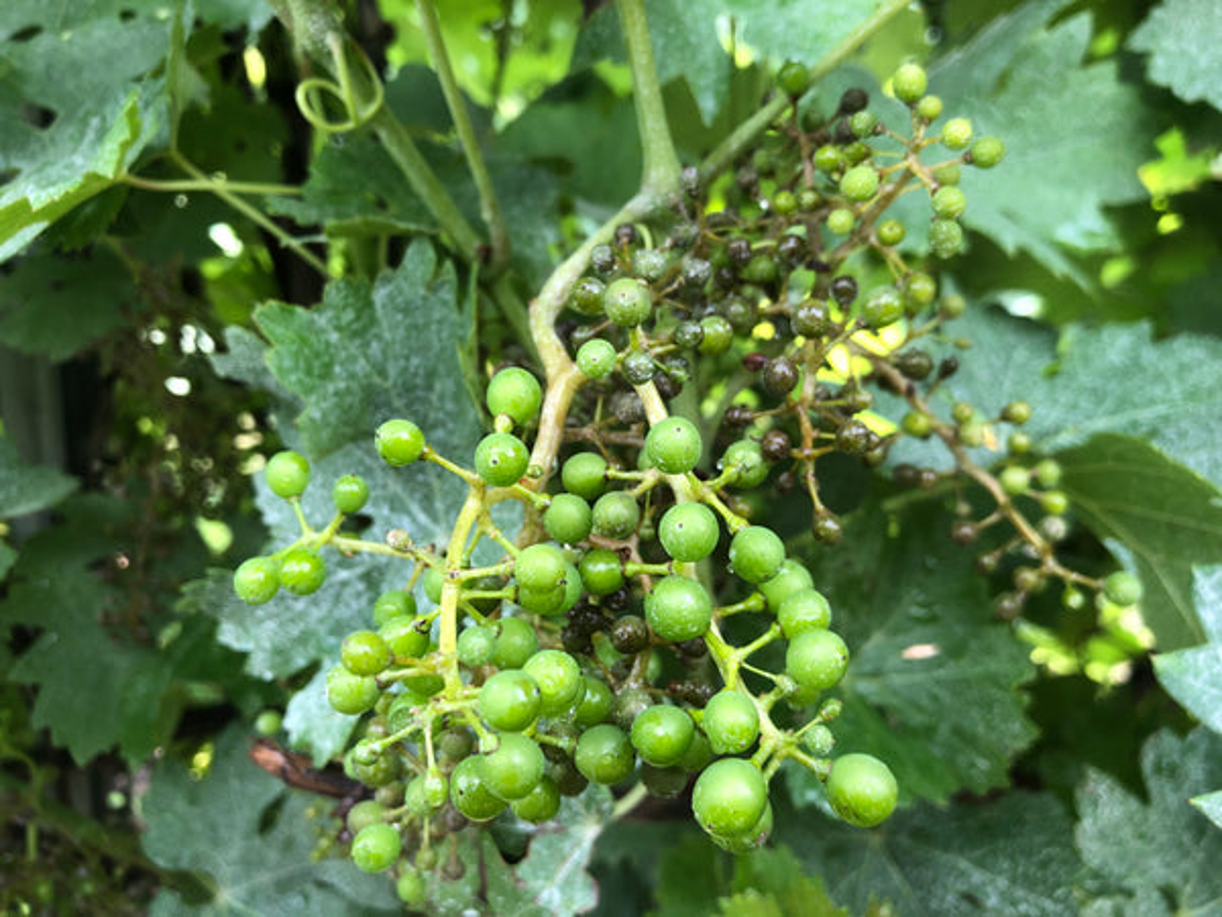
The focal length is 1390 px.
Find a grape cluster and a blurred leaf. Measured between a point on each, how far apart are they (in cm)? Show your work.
Grape cluster: pixel (669, 506), depth ≈ 22.7 cm
Blurred leaf: pixel (921, 659), depth ≈ 32.3 cm
Gap in the image plane ≈ 7.4 cm
Depth gap = 32.3 - 22.7 = 9.6 cm
Straight-line distance = √(gap in the image plane² + depth gap²) = √(7.4² + 9.6²) = 12.1 cm
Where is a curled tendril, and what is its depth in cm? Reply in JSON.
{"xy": [341, 94], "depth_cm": 27.5}
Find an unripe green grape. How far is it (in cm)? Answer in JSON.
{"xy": [730, 797], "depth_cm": 19.0}
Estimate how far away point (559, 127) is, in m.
0.358
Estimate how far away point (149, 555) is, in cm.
35.8
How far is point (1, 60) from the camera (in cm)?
30.4
